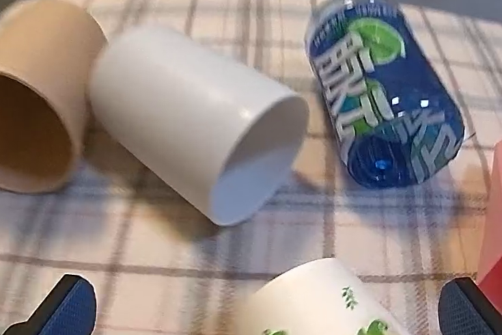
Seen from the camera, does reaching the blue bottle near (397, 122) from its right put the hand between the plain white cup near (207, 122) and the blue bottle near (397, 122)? no
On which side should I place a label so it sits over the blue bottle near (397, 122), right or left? right
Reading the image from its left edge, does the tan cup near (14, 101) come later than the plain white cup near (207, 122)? no
